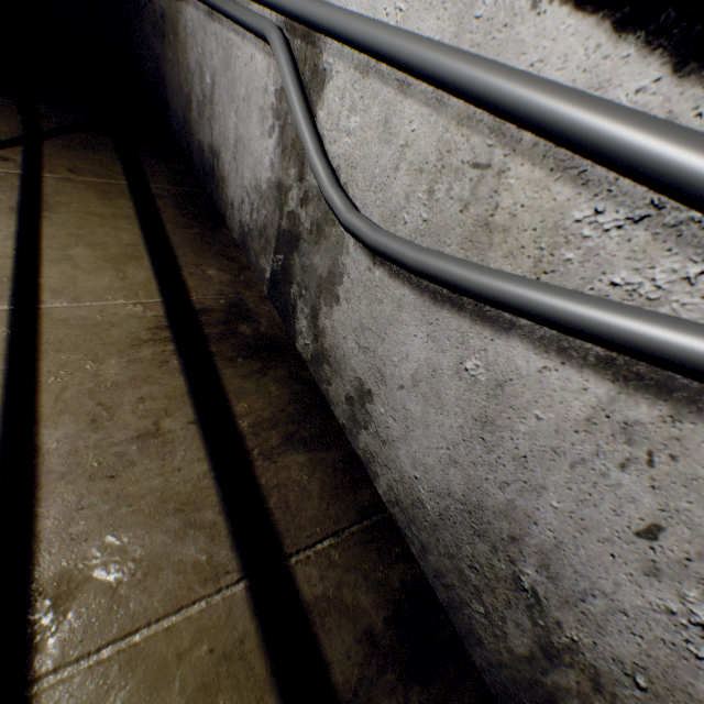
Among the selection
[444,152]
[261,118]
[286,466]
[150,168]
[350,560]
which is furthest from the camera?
[150,168]

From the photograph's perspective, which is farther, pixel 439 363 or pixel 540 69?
pixel 439 363

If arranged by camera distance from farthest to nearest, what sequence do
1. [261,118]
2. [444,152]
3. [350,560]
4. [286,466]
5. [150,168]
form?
1. [150,168]
2. [261,118]
3. [286,466]
4. [350,560]
5. [444,152]

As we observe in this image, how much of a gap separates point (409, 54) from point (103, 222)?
1906 mm

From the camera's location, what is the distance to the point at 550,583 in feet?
2.46

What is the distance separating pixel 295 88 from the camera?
1.16m

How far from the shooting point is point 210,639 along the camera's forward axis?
85cm

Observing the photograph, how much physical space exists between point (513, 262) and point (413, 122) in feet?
1.49

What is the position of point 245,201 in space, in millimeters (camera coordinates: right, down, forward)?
(-592, -837, 1962)

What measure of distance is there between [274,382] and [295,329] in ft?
0.98

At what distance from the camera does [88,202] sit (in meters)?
2.02

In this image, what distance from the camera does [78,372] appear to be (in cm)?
125

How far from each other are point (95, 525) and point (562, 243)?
1288 mm

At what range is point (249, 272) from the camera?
6.57 feet

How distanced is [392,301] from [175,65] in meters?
2.93

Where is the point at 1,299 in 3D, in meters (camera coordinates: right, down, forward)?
(-1.36, -0.20, 1.37)

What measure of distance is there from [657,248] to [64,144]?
132 inches

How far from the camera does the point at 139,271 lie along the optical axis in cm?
173

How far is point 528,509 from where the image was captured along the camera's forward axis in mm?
768

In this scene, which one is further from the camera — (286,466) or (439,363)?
(286,466)

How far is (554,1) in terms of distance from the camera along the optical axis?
577 millimetres

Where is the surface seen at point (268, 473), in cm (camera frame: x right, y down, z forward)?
(-28, 41, 119)

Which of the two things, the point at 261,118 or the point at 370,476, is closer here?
the point at 370,476
